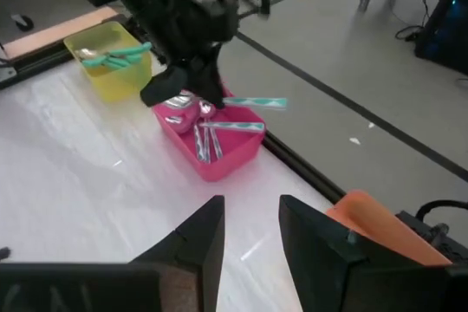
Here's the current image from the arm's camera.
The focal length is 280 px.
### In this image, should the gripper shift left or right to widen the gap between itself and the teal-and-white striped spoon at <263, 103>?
left

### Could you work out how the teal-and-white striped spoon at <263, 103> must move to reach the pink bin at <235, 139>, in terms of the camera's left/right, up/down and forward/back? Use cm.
left: 4 centimeters, down: 5 centimeters, forward: 8 centimeters

